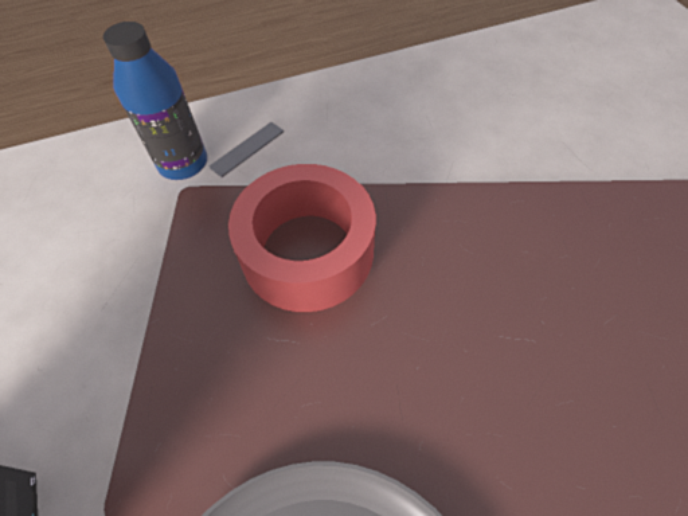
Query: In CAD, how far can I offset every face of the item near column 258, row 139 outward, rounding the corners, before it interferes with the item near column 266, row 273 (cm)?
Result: 6.5
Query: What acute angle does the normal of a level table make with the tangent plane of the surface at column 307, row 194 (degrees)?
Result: 0
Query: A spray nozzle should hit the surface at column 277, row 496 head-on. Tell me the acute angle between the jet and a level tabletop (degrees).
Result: 64
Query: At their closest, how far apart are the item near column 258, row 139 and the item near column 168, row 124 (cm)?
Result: 0.5
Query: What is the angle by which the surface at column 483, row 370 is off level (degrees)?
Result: 0
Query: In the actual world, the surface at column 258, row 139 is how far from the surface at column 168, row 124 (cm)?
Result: 9.8
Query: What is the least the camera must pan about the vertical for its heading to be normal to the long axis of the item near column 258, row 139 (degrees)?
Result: 47
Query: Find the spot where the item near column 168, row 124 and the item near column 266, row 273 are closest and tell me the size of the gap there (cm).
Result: 8.7
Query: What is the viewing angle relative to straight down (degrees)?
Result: 31
